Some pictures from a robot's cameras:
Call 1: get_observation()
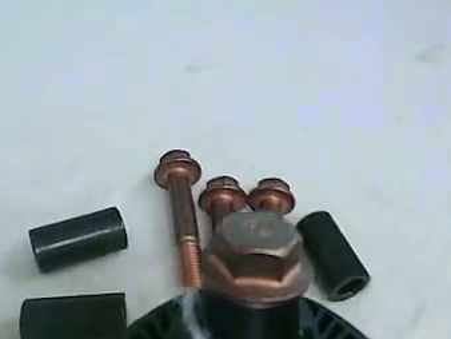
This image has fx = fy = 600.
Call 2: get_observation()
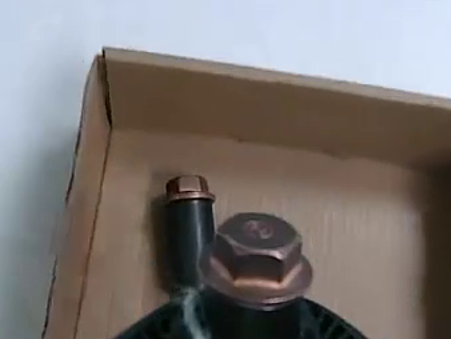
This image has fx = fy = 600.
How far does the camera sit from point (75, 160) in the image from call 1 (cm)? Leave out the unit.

27.5

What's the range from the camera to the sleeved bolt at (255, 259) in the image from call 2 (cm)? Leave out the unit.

11.0

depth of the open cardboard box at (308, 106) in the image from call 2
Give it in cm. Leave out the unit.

23.0

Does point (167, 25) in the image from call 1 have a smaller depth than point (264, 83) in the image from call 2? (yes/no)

No

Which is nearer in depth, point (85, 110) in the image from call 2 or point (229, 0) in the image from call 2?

point (85, 110) in the image from call 2

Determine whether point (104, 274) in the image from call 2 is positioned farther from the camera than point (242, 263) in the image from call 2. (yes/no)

Yes

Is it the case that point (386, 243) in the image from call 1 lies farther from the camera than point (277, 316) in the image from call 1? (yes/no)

Yes

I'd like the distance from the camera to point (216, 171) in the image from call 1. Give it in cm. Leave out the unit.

27.9

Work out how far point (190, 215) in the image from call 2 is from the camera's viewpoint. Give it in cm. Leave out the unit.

22.4

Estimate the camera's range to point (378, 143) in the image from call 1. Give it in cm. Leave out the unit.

30.0

